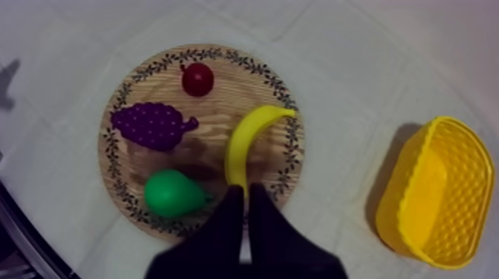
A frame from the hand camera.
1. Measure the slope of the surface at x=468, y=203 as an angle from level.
74 degrees
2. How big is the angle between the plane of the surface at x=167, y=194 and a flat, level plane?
11 degrees
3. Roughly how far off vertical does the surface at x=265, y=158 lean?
80 degrees
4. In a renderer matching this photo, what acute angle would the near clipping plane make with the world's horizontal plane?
15 degrees
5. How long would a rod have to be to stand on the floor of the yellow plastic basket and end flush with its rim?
10.5 centimeters
